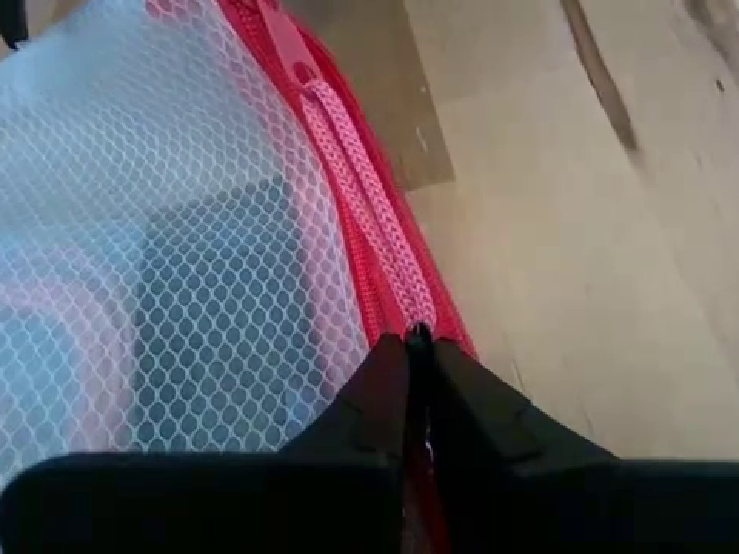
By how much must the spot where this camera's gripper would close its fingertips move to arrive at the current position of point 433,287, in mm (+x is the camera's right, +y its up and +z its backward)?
(6, 18, -9)

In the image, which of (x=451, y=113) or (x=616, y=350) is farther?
(x=451, y=113)

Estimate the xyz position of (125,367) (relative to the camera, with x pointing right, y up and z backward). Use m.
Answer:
(-0.061, -0.022, -0.123)

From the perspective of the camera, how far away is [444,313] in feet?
0.39

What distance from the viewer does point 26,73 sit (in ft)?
0.55

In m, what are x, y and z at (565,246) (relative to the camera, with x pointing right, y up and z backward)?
(0.050, 0.008, -0.126)

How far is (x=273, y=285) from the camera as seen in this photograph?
0.421 feet

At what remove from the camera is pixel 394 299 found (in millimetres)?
116

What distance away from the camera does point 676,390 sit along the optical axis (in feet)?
0.35

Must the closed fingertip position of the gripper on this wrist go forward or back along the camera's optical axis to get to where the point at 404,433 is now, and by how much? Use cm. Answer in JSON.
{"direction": "back", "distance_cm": 4.4}

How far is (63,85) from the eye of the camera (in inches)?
6.46

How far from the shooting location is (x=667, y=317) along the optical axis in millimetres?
113

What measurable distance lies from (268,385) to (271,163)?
0.06 meters

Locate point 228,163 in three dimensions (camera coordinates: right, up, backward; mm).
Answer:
(-41, 33, -146)

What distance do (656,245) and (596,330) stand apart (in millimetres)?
27

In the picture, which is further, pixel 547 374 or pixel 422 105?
pixel 422 105

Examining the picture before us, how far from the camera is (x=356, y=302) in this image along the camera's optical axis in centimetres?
12.1

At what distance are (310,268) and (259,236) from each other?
0.73 inches

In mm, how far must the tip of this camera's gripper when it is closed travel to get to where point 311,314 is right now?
30

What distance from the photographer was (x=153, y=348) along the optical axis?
0.409 ft

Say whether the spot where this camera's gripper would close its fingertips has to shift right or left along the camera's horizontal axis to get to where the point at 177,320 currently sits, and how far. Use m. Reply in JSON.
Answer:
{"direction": "left", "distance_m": 0.059}

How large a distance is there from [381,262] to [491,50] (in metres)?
0.09

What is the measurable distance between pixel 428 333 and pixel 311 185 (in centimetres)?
5.4
